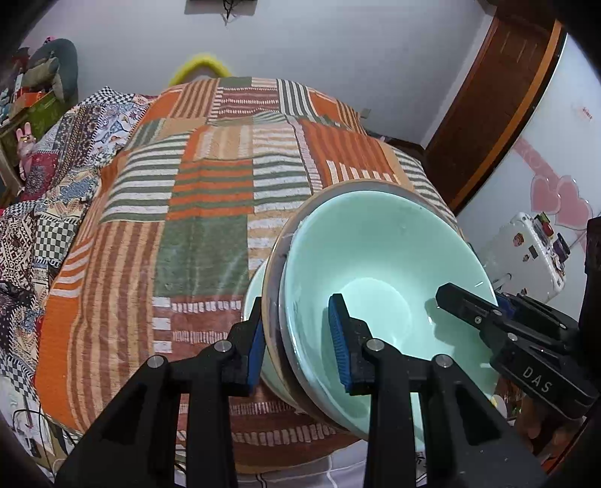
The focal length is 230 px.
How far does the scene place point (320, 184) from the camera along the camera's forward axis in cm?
32.2

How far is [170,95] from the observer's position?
21.47 inches

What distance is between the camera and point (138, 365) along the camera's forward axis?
16.2cm

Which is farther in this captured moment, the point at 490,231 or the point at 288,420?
the point at 490,231

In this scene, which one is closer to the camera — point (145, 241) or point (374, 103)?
point (145, 241)

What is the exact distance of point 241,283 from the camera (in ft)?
0.76

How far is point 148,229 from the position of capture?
9.58 inches

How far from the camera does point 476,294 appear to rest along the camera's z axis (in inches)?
4.89

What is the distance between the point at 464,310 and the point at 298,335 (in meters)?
0.11

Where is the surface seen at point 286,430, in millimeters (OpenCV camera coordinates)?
(-13, 162, 151)

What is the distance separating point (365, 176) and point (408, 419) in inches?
15.14

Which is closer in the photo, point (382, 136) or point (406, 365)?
point (406, 365)

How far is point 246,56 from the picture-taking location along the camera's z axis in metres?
1.05

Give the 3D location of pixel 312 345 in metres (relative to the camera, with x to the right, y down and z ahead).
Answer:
(0.005, 0.050, 0.104)

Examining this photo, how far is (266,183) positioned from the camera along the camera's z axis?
12.29 inches

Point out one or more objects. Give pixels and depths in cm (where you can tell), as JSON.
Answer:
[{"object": "brown-rimmed dish", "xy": [271, 285], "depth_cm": 9.8}, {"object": "patterned quilt", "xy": [49, 180]}, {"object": "pale green bowl", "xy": [379, 270], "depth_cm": 15.0}]

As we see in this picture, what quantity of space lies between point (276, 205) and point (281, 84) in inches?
23.70
